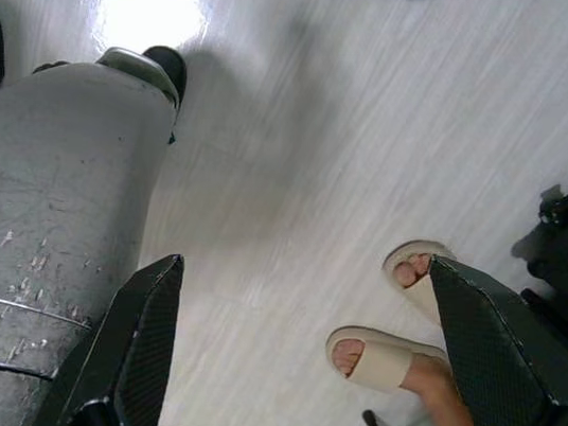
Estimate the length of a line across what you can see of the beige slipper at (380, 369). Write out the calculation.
Actual span ≈ 9.9 cm
Edge pixels: (375, 389), (391, 334)
Span in pixels = √((391 - 375)² + (389 - 334)²) = 57 px
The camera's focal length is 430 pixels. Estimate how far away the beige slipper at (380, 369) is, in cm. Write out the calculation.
Distance = focal length · actual span / span in pixels = 430 · 9.9 / 57 = 74.7 cm
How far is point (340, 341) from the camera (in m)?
0.753
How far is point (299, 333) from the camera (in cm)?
74.5
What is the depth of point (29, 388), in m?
0.076
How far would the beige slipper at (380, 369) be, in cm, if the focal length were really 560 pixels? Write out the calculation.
Distance = focal length · actual span / span in pixels = 560 · 9.9 / 57 = 97.3 cm
